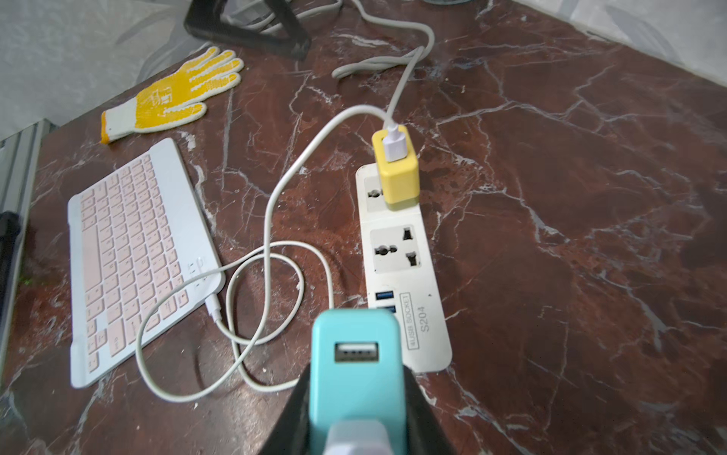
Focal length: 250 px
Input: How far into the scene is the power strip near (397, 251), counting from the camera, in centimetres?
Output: About 19.1 cm.
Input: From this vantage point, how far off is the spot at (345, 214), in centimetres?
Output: About 25.0 cm.
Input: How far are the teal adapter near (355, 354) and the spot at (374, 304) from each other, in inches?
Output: About 4.3 in.
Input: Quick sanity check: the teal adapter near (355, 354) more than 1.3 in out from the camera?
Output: Yep.
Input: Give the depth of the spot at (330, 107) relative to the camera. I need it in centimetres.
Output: About 32.3 cm.
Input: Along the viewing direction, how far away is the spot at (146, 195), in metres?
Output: About 0.309 m.
